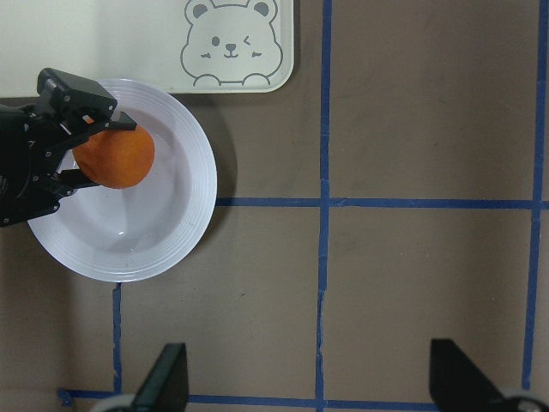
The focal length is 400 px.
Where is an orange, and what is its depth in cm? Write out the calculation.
Pixel: (115, 159)
Edges: (78, 165), (153, 153)
Span in pixels = sqrt((153 - 78)^2 + (165 - 153)^2) = 76 px
Physical span: about 7.1 cm
Depth = focal length * physical span / span in pixels = 400 * 7.1 / 76 = 37.4 cm
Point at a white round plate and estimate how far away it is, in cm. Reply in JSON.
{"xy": [113, 235], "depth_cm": 45.9}
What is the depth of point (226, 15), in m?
0.45
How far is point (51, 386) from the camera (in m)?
0.48
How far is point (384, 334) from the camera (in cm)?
46.4
